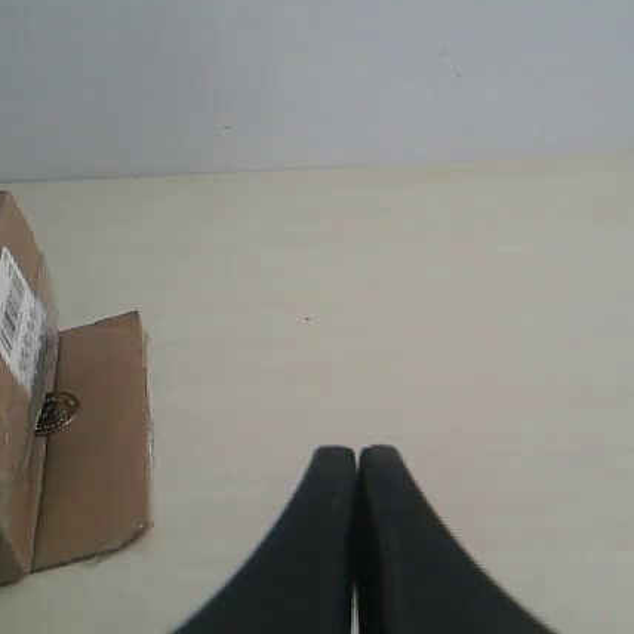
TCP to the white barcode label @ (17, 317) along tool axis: 23.0 cm.
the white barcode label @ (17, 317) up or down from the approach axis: Down.
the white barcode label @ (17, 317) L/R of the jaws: Left.
